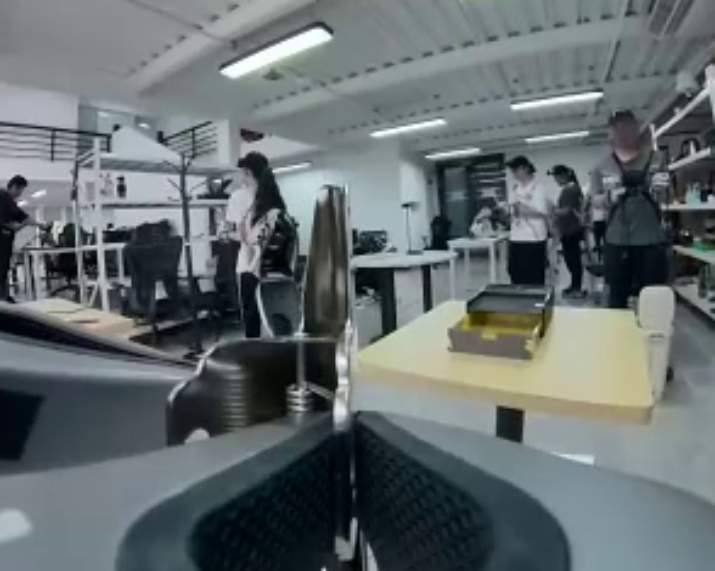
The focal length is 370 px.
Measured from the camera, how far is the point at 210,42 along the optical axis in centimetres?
718.2

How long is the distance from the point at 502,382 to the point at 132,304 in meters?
8.493

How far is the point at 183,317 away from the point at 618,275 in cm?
901.5

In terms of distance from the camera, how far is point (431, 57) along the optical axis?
31.279ft

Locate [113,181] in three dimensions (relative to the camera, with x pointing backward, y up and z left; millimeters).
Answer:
(-8450, 2618, 6507)

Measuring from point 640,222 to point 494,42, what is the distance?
728.5 cm

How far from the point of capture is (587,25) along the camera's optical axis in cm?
736.8

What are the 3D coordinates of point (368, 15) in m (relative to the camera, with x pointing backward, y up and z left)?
(-7.280, 6.314, -0.262)

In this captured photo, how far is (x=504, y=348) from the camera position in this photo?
2046mm

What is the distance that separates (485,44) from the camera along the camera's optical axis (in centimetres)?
874.9

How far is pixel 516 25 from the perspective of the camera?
7.796 meters

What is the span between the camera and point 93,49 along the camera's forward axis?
274.93 inches

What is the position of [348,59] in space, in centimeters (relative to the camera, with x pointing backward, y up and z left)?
(-948.7, 655.4, 25.2)

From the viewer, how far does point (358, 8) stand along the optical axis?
694.8cm

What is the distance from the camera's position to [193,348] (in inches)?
332.47
